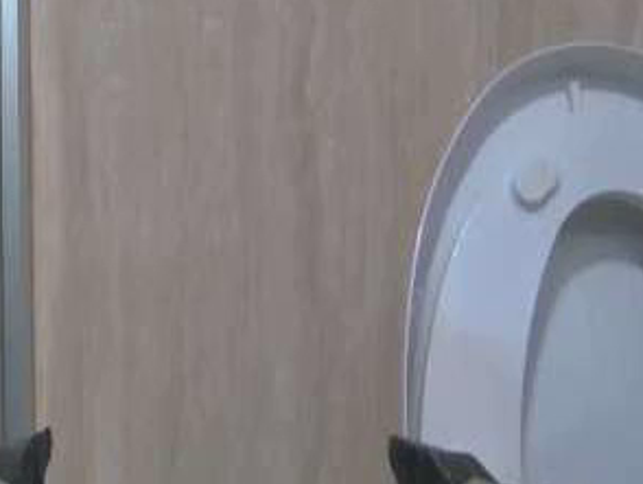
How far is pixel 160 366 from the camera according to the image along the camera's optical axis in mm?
920

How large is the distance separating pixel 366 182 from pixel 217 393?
282 millimetres

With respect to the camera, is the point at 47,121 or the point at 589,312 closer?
the point at 589,312

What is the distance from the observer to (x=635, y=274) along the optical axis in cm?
70.5

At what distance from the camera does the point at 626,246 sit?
0.704m

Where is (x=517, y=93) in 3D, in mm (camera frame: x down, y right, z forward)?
(-105, 178, 712)

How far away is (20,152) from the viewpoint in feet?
2.885

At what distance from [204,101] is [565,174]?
1.476 feet

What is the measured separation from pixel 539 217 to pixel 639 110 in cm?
13.8

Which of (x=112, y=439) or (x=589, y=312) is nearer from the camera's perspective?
(x=589, y=312)

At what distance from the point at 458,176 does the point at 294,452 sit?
39.1cm

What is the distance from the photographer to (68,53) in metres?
0.907

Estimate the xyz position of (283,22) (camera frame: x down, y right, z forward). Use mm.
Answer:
(-214, -54, 938)

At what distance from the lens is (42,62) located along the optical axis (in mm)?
904

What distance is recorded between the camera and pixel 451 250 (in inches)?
26.28

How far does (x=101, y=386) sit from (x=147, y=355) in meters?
0.068

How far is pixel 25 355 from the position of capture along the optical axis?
889 mm

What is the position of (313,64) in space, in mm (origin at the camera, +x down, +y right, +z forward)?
(-173, -15, 945)

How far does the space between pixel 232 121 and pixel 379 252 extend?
0.230 meters

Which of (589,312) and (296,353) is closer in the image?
(589,312)

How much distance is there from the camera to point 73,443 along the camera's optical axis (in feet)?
2.963
